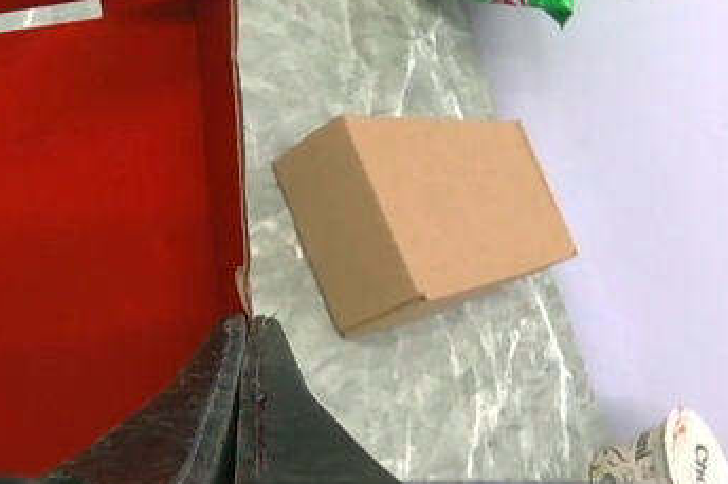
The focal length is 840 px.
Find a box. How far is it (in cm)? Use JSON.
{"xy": [417, 210], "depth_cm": 39.2}
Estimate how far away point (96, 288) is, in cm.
16.9
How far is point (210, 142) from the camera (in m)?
0.154
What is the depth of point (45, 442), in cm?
18.1
